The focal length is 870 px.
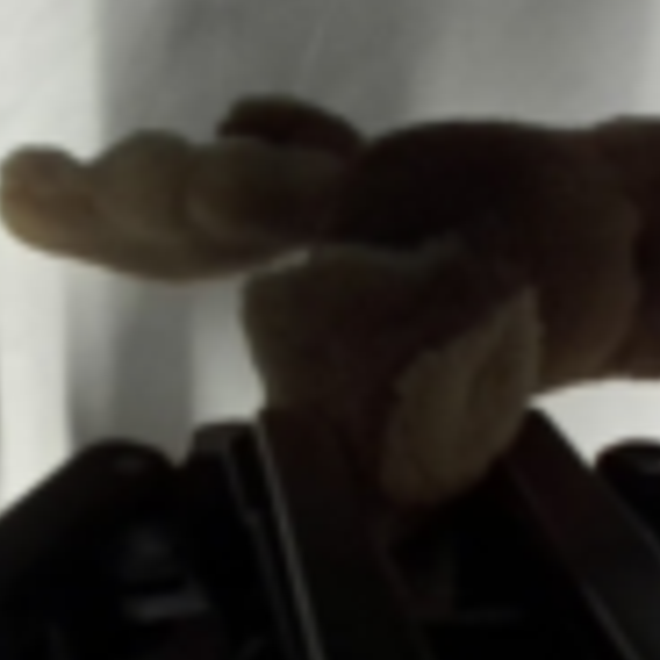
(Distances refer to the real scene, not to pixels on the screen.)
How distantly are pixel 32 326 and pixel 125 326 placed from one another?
28 mm

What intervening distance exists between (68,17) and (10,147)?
39mm

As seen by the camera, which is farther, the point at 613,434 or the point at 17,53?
the point at 613,434

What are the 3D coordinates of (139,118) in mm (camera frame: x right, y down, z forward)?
(-52, -58, 230)

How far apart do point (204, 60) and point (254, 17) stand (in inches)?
0.67

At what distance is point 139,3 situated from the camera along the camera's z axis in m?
0.22

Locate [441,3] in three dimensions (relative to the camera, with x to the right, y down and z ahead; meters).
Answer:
(0.028, -0.085, 0.229)

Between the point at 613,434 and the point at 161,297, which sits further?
the point at 613,434

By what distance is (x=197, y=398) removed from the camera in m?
0.26

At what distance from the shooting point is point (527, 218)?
0.12 metres

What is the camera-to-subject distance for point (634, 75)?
0.793 ft

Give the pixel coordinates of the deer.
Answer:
(469, 269)

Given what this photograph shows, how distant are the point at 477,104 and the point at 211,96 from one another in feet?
0.23

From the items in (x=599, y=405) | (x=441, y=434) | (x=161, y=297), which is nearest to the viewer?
(x=441, y=434)

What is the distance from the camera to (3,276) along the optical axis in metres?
0.24

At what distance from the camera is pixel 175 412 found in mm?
260

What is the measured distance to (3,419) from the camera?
0.838 ft

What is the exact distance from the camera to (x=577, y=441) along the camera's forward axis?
277 mm
